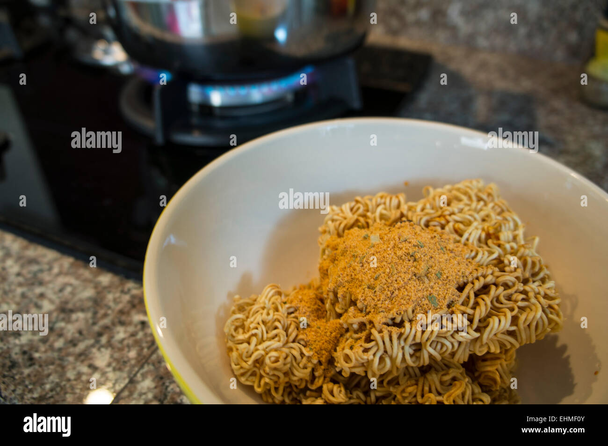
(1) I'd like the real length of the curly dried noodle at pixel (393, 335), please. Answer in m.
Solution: Around 0.124 m, longest side.
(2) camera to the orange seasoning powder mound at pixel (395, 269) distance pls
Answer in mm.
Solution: It's about 226 mm away.
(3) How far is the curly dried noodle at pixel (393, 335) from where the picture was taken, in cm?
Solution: It's about 21.5 cm away.
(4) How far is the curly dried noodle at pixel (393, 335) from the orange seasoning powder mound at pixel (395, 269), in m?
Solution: 0.026 m
